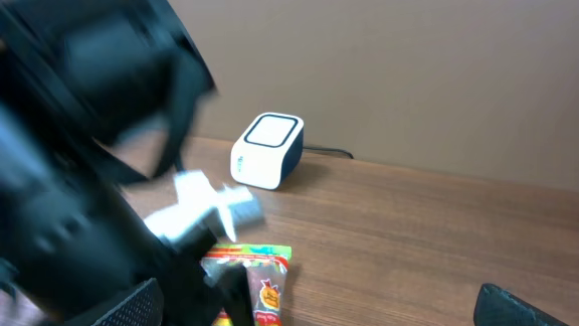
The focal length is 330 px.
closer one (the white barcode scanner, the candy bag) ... the candy bag
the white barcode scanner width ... 108 millimeters
